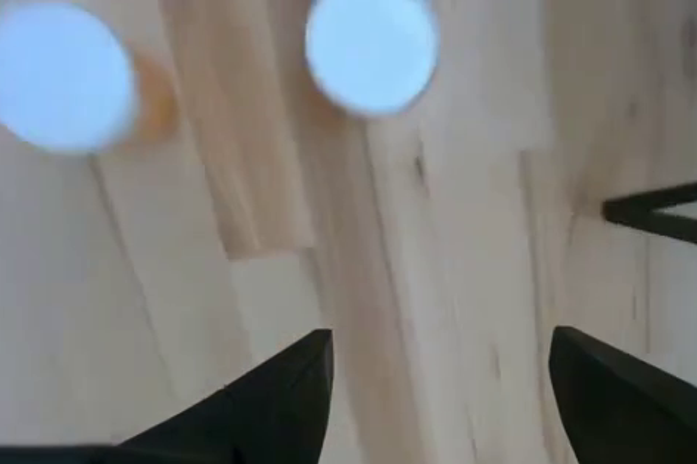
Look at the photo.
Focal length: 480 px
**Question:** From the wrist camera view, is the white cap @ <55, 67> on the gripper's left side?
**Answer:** yes

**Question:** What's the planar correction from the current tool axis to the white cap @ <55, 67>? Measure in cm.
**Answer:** 11.6 to the left, 6.2 up

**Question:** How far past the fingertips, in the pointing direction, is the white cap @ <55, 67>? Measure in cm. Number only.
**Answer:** 6.1

